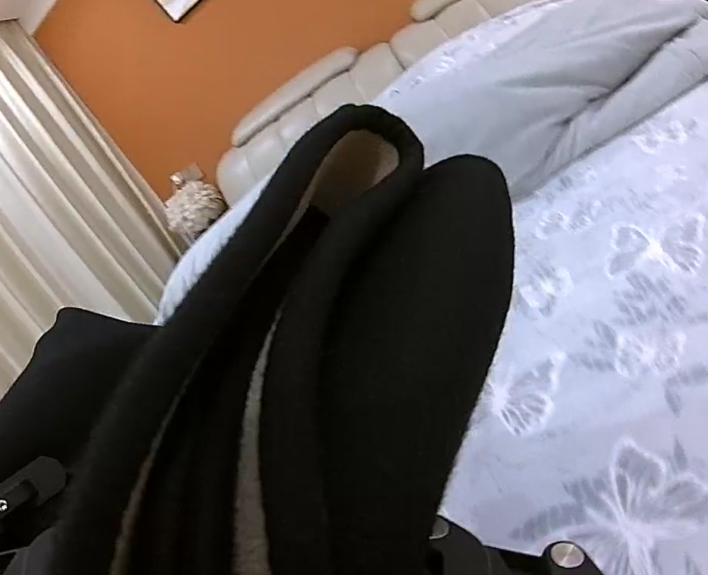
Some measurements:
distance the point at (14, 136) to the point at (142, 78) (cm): 70.9
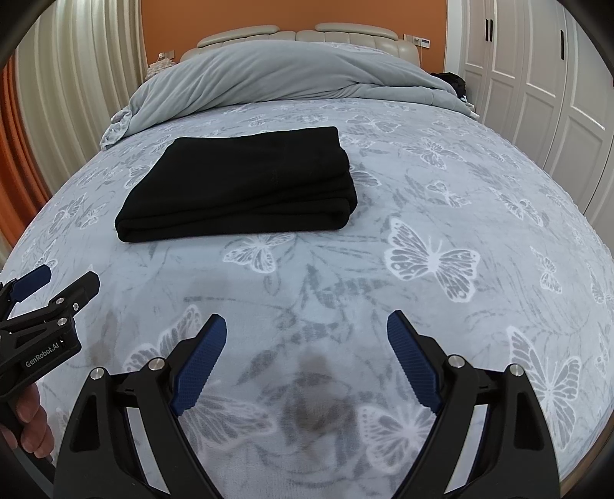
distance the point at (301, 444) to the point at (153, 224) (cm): 26.6
